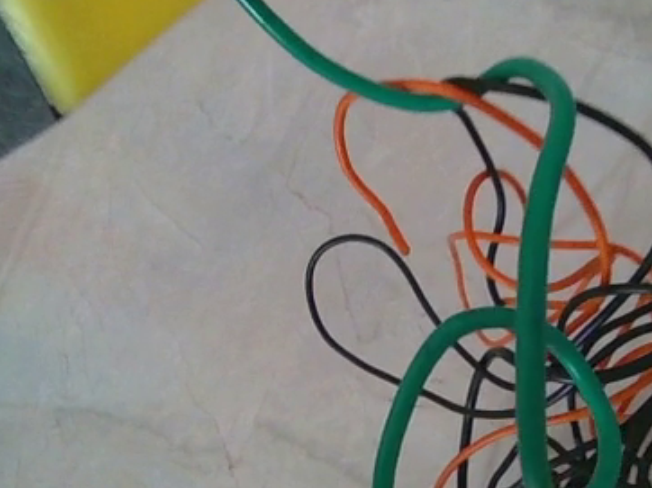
depth to pixel (463, 269): 9.1 inches
which nearer pixel (175, 276) vs pixel (427, 274): pixel (427, 274)
pixel (92, 193) or pixel (172, 341) farther away: pixel (92, 193)
